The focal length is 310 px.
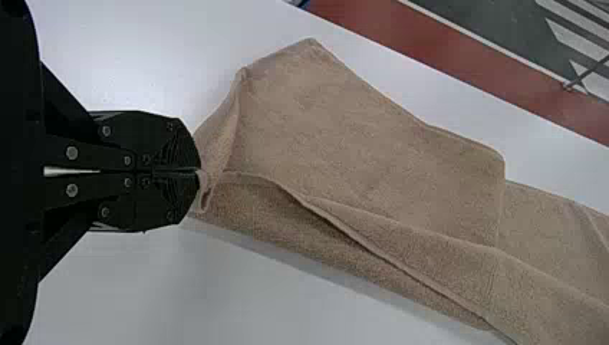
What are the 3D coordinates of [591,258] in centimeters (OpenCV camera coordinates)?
(36.3, 11.0, 39.1)

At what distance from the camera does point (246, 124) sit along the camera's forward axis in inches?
12.68

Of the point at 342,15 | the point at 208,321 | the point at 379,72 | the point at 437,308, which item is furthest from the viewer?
the point at 342,15

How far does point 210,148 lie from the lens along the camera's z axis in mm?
272

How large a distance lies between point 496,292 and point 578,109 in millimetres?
3272

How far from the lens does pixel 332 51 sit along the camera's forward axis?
0.44 metres

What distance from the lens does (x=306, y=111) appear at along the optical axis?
0.36m

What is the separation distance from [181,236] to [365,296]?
161mm

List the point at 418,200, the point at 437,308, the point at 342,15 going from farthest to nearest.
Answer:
the point at 342,15 > the point at 418,200 > the point at 437,308

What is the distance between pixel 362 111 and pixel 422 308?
0.23m

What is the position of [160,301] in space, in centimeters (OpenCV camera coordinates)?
(-10.1, 9.1, 21.5)

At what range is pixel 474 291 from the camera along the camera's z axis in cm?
30.0

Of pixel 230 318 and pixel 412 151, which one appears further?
pixel 412 151

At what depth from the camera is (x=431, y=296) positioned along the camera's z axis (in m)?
0.29

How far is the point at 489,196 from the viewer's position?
1.240 feet

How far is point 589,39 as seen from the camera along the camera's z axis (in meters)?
3.88

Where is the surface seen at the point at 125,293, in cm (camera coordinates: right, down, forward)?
(-12.2, 8.4, 21.0)

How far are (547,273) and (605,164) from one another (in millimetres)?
341

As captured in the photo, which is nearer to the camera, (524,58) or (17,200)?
(17,200)

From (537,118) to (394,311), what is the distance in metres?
0.48

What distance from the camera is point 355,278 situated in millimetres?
273

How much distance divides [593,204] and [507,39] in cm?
324.9

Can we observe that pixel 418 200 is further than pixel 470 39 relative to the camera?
No
